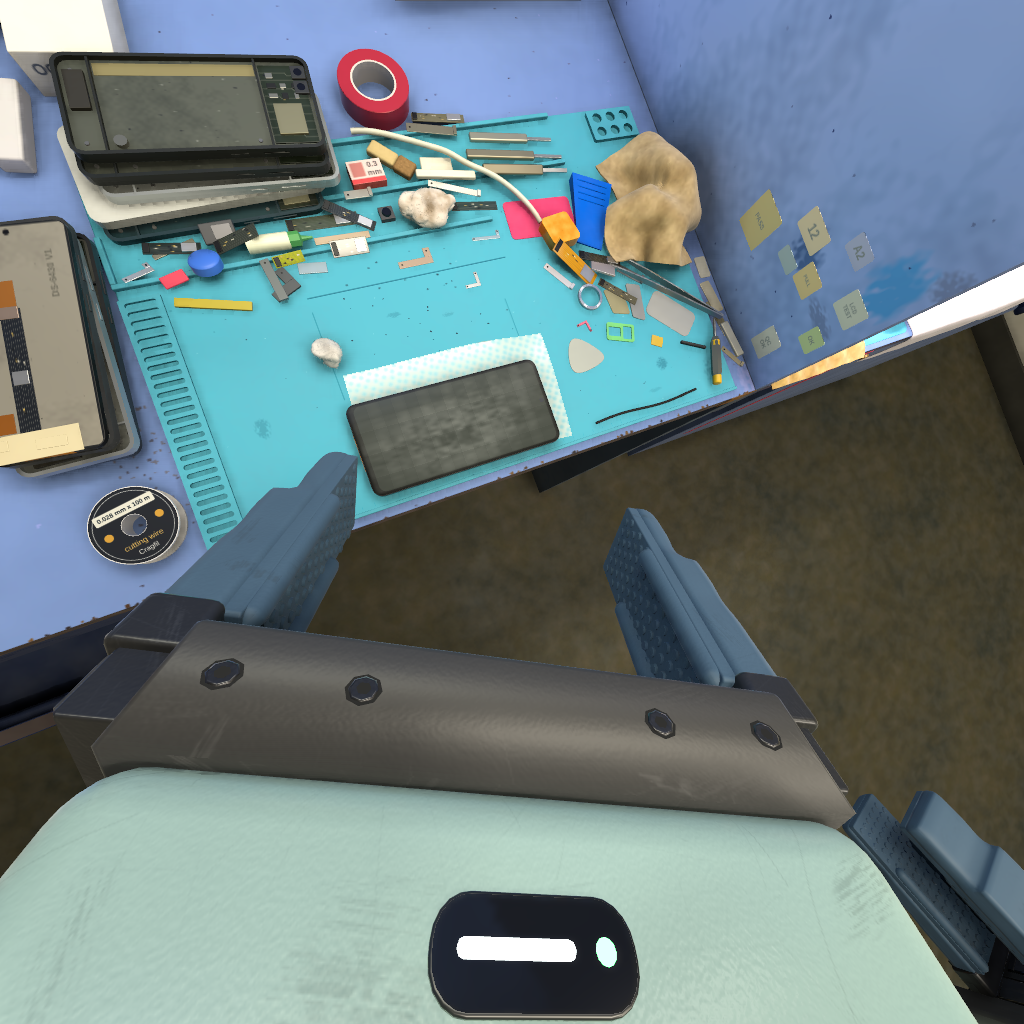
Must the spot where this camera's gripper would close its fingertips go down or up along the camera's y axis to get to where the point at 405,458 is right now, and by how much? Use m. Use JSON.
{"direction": "up", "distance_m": 0.044}

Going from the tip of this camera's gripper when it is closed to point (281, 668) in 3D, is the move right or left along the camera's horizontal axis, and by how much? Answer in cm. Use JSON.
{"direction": "left", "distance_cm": 2.3}

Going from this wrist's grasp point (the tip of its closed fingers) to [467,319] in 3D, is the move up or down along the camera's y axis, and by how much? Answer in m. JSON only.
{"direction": "up", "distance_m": 0.169}

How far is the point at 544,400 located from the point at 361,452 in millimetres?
159

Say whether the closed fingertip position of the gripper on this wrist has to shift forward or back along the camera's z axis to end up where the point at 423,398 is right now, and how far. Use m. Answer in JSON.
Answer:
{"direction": "forward", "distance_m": 0.190}

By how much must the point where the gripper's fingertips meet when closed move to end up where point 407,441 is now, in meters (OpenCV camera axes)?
(-0.076, -0.058, 0.184)

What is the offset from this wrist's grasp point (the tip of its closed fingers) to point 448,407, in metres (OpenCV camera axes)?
(-0.045, -0.087, 0.193)

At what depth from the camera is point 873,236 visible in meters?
0.299

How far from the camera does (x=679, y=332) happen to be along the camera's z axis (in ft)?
1.349

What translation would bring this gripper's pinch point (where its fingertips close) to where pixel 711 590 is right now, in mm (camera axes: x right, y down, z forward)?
(63, 20, -37)

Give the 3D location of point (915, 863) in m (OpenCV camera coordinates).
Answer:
(0.227, 0.198, 0.237)

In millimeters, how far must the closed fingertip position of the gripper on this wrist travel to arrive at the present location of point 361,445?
214

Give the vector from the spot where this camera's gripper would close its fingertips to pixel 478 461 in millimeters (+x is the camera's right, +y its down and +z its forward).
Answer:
(-20, -43, 195)

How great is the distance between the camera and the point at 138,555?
0.288 m

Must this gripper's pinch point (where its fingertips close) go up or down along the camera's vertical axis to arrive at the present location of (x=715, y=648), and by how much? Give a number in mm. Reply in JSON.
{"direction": "down", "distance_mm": 30}

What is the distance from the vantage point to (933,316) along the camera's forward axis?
494mm

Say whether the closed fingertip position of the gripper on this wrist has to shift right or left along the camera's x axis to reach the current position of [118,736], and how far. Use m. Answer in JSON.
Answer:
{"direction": "left", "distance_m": 0.035}

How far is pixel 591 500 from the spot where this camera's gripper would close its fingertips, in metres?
1.093

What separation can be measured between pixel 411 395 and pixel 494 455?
8.2 cm

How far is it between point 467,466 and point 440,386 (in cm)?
7.0
